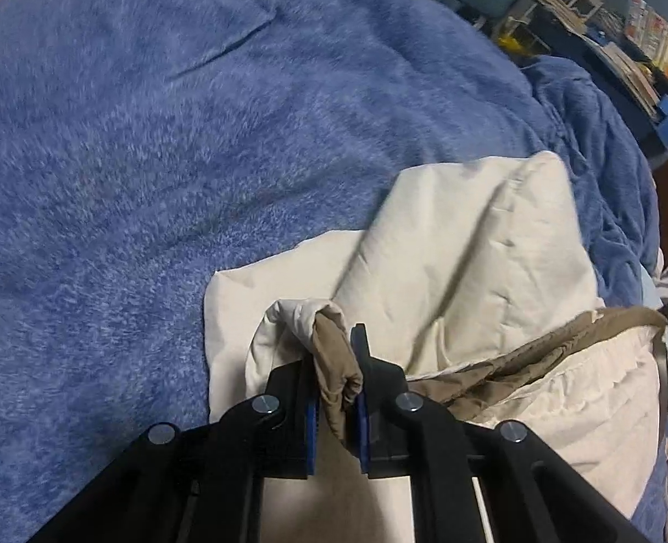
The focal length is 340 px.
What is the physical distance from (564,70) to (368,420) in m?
0.85

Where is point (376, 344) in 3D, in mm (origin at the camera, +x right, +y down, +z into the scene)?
(26, 44, 201)

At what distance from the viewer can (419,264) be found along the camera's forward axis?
0.706 feet

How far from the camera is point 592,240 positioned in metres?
0.54

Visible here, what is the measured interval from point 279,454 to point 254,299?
136 mm

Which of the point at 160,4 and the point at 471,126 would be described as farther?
the point at 471,126

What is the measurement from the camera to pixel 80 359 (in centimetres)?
14.2

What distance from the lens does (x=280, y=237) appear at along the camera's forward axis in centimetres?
22.7

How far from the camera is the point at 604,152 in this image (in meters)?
0.54

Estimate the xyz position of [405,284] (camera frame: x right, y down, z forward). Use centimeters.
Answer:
(4.5, 0.8, 21.2)

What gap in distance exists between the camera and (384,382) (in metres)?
0.09

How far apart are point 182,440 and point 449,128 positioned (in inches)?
16.05

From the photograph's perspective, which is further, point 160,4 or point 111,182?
point 160,4

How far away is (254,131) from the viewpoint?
0.23 meters

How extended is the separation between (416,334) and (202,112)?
21.6 centimetres

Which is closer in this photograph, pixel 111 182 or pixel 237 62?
pixel 111 182

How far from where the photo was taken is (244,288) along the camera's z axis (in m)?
0.20

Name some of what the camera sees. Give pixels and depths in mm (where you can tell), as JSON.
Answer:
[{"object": "tan-lined hem", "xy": [532, 357]}, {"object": "cream hooded jacket", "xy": [477, 247], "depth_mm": 207}, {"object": "fuzzy blue blanket", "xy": [120, 159], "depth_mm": 173}]
